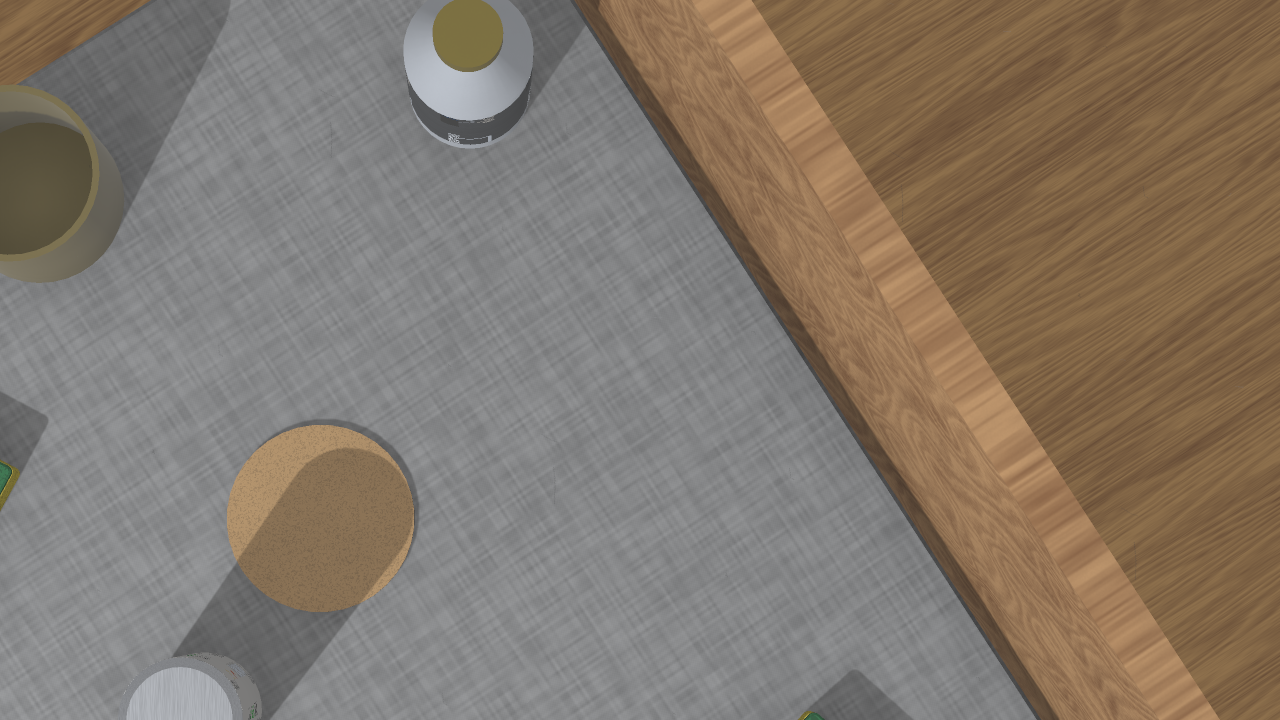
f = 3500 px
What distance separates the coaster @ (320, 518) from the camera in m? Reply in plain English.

About 1.62 m.

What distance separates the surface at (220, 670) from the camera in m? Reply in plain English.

Approximately 1.50 m.

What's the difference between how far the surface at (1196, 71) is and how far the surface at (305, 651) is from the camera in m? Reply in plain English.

Close to 0.74 m.

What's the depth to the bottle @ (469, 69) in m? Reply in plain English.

It's 1.48 m away.

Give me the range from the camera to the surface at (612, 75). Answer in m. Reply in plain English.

The camera is 1.65 m from the surface at (612, 75).

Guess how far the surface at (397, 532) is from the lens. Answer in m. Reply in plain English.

That's 1.62 m.

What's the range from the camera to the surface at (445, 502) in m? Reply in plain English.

It's 1.63 m away.

